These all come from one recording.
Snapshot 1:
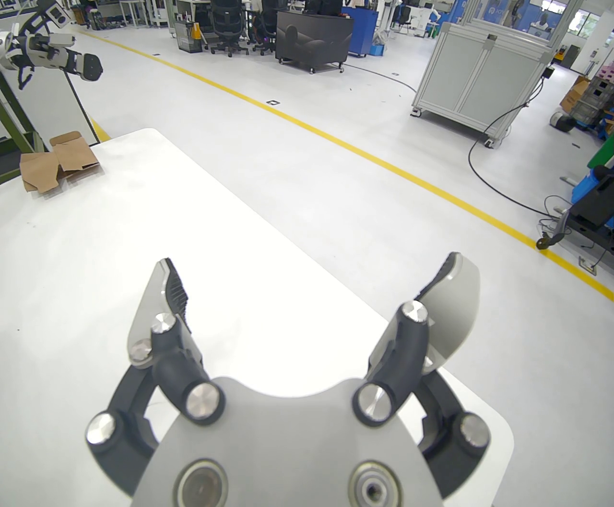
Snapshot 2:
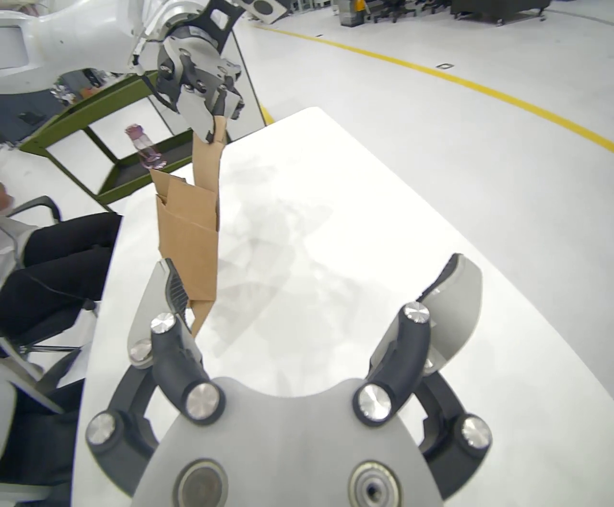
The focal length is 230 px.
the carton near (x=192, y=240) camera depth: 0.7 ft
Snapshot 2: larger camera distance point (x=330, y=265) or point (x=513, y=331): Point (x=330, y=265)
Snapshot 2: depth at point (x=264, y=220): 1.4 ft
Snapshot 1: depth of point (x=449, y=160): 6.4 ft
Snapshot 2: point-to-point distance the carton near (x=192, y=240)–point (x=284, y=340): 0.5 ft
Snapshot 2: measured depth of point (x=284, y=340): 0.9 ft
